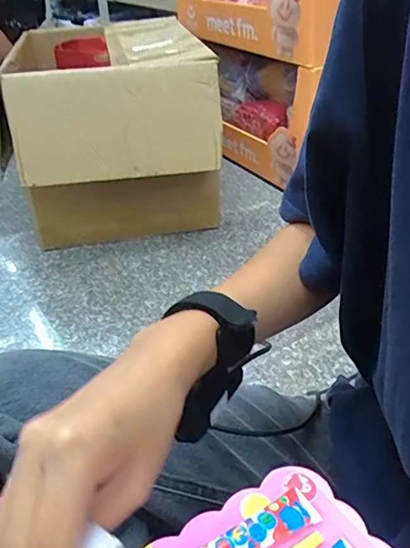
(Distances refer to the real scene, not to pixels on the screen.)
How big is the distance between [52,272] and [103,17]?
132.1cm

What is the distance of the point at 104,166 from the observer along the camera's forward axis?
839 millimetres

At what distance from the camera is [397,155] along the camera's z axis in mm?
251

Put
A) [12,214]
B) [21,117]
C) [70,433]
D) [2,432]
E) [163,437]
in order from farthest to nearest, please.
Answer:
1. [12,214]
2. [21,117]
3. [2,432]
4. [163,437]
5. [70,433]

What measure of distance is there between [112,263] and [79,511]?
2.573 feet

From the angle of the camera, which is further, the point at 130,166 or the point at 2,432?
the point at 130,166

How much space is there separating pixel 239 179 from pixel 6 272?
1.972 ft

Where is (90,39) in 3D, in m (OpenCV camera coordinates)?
(-0.279, -0.569, 1.171)

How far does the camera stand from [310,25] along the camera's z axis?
92.6 cm

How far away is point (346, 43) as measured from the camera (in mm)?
258

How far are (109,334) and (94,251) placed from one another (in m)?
0.26

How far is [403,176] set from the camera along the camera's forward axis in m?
0.25

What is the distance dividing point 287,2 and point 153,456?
93.5 centimetres

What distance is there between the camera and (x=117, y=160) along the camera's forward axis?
839 mm

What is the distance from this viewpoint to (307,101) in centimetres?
100.5

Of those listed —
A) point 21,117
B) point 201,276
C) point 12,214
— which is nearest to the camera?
point 21,117

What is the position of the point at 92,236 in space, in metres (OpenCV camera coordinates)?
(-0.236, -0.078, 1.009)

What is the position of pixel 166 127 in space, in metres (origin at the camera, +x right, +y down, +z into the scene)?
(-0.068, -0.259, 0.856)

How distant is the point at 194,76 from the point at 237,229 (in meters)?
0.33

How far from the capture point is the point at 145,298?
2.874ft

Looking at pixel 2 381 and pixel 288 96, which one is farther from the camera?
pixel 288 96

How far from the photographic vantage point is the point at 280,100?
1153mm

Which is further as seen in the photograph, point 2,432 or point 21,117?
point 21,117
